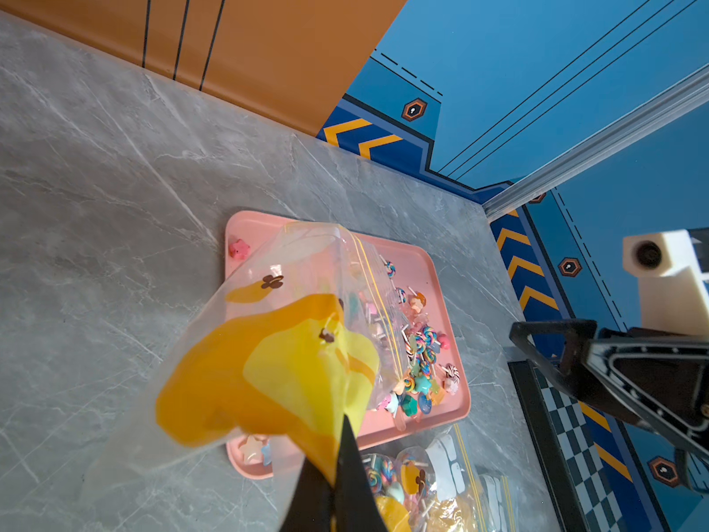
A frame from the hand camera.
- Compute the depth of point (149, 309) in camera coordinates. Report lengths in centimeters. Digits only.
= 26.9
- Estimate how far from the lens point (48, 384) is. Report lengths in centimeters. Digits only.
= 21.1
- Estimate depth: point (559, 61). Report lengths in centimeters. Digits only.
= 51.7
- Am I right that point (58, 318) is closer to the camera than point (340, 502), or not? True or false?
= False
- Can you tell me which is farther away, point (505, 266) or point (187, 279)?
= point (505, 266)
